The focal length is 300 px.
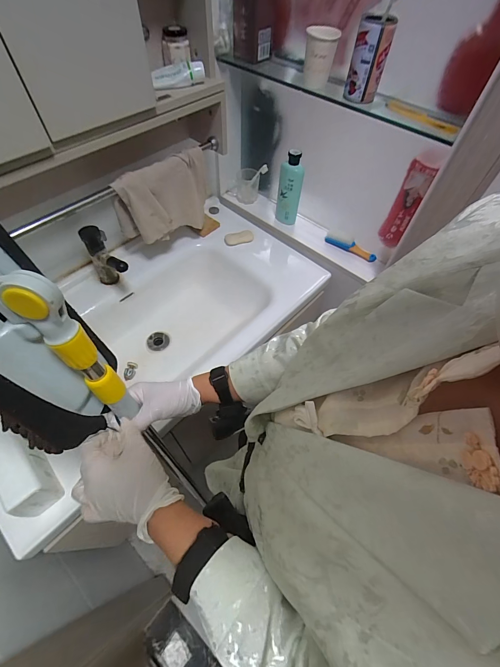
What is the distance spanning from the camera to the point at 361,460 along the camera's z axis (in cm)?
21.3

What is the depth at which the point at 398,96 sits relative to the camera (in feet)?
2.039

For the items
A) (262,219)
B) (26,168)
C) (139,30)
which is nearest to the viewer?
(26,168)

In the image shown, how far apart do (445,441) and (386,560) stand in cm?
7.7

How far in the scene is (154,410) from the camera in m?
0.415

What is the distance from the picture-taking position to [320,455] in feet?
0.788

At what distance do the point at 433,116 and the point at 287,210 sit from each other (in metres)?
0.427

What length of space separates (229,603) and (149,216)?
0.736 metres

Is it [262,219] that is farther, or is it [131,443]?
[262,219]

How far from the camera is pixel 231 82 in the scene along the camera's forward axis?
0.788m

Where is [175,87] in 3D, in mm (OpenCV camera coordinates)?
(-151, -501, 619)

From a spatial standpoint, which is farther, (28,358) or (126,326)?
(126,326)

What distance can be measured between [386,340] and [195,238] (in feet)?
2.696

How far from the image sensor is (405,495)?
0.181m

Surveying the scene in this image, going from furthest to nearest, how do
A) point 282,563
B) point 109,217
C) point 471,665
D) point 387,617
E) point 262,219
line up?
point 262,219 > point 109,217 > point 282,563 > point 387,617 > point 471,665

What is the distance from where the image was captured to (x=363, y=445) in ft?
0.768

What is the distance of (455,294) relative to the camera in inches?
8.73

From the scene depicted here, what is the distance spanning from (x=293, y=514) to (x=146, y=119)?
682mm

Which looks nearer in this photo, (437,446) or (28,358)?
(437,446)

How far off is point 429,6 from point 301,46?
0.266m

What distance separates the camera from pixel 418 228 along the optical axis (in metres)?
0.629

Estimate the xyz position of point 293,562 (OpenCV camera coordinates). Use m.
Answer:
(0.032, 0.168, 0.222)

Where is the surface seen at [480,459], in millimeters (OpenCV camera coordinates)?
(120, 66, 159)
